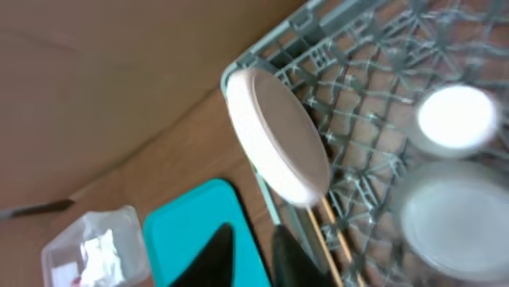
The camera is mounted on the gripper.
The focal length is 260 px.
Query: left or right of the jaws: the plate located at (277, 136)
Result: right
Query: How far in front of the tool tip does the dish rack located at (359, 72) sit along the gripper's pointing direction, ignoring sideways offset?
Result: 31.9 centimeters
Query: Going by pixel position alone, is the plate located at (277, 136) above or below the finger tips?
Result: above
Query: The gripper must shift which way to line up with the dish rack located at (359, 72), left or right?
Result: right
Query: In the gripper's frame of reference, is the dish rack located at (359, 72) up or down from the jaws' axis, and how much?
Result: up: 0.8 centimeters
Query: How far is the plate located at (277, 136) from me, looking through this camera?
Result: 25.1 centimeters
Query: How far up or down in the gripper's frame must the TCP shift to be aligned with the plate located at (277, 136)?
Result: down: 2.8 centimeters
